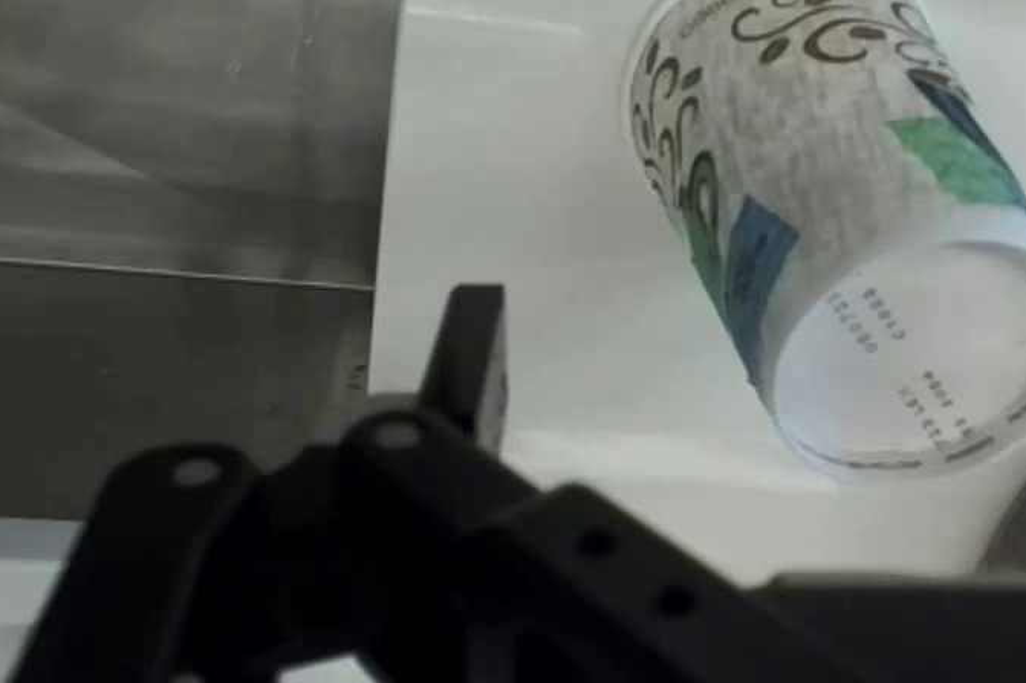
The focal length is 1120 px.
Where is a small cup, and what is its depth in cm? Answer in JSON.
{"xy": [879, 269], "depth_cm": 19.7}
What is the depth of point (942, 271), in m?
0.201
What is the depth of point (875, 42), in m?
0.243
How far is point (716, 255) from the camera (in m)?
0.232
